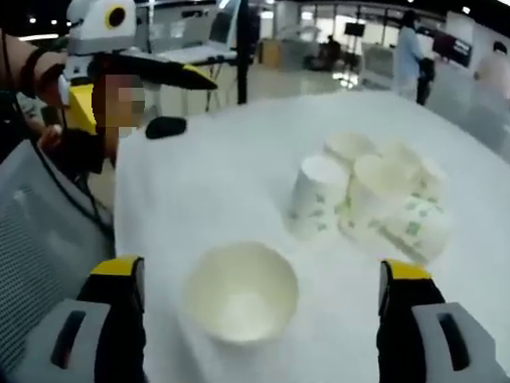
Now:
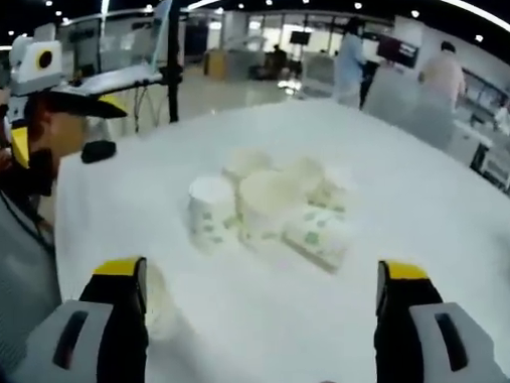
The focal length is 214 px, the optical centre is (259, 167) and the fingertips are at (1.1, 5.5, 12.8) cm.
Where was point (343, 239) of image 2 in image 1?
[441, 232]
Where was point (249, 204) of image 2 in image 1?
[368, 187]
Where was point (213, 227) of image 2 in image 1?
[324, 211]
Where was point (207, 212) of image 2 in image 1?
[321, 194]
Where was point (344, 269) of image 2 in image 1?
[437, 264]
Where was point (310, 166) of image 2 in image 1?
[404, 154]
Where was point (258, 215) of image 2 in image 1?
[370, 200]
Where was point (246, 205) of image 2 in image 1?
[363, 188]
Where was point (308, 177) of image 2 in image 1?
[407, 165]
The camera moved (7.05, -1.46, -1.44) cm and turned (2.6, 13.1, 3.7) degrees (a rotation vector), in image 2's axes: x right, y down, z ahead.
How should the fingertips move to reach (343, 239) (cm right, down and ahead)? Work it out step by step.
Match in image 1: (441, 232)
Lens distortion: too large to triangulate
Depth ≈ 21.7 cm
Right of the camera ≈ 9.5 cm
Down from the camera ≈ 8.1 cm
From the fingertips = (right, down, depth) − fingertips = (9.5, 8.1, 21.7) − (1.1, 5.5, 12.8) = (8.4, 2.6, 8.9) cm
Between the fingers? no
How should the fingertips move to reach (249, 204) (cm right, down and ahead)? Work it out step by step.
Match in image 1: (368, 187)
Lens distortion: too large to triangulate
Depth ≈ 22.0 cm
Right of the camera = (x − centre x) × depth / focal length = (249 − 259) × 22.0 / 214 = -1.0 cm
Down from the camera = (y − centre y) × depth / focal length = (204 − 167) × 22.0 / 214 = 3.8 cm
From the fingertips = (right, down, depth) − fingertips = (-1.0, 3.8, 22.0) − (1.1, 5.5, 12.8) = (-2.1, -1.7, 9.2) cm
Between the fingers? no
